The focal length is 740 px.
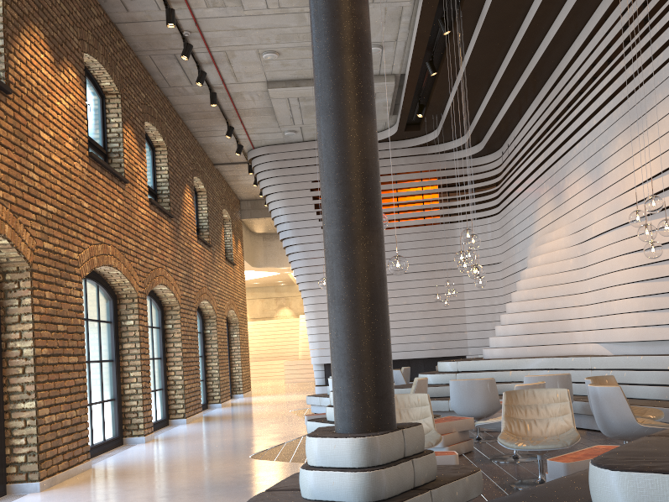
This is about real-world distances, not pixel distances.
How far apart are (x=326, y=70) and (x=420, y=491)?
2.57 meters

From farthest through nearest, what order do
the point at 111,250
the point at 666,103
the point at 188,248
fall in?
the point at 188,248 → the point at 111,250 → the point at 666,103

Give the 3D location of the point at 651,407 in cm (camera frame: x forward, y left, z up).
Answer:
(796, -350, -172)

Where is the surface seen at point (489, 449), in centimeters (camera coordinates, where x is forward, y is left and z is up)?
(804, -173, -221)

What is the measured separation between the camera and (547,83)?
12.3 metres

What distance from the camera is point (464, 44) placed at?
1207cm

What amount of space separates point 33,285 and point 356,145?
14.6 ft

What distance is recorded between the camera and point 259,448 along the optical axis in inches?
370

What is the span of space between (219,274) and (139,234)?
7383 millimetres

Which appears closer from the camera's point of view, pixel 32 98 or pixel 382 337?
pixel 382 337

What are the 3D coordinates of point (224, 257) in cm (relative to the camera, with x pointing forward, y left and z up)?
(1985, 292, -18)

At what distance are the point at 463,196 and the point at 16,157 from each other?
11340 millimetres

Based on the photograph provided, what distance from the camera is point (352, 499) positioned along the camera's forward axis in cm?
399

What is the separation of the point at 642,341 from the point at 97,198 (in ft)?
24.1

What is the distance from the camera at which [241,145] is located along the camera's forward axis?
17.2m

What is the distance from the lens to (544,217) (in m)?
12.5

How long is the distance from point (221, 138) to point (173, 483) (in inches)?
437

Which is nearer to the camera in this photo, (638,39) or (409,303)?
(638,39)

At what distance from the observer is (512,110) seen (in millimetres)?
13811

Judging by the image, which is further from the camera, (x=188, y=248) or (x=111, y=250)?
(x=188, y=248)

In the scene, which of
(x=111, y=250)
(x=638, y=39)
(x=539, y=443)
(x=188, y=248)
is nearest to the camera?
(x=539, y=443)

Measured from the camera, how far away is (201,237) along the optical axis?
17.8 m

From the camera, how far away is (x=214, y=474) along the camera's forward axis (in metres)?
7.51
